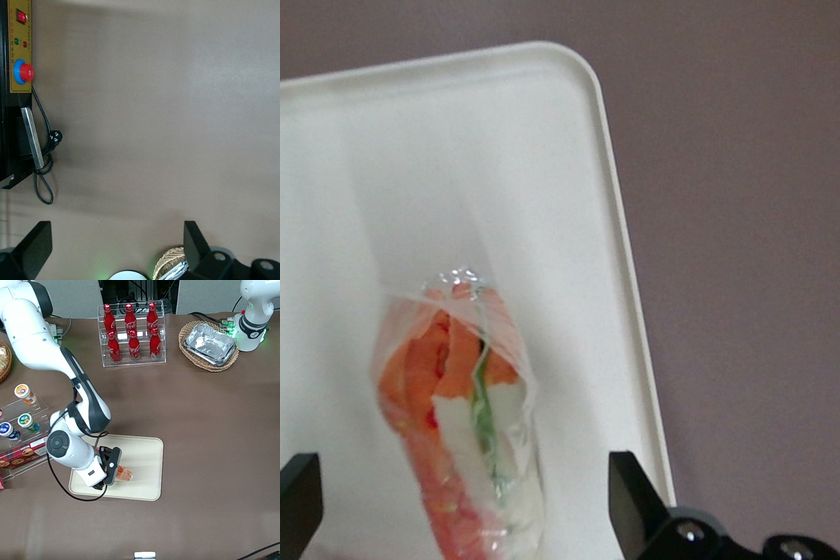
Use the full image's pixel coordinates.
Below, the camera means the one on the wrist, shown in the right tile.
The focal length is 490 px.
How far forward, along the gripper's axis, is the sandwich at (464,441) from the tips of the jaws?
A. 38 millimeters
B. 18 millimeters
A. 38 millimeters
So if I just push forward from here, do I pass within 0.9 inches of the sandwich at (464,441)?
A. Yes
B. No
A. Yes
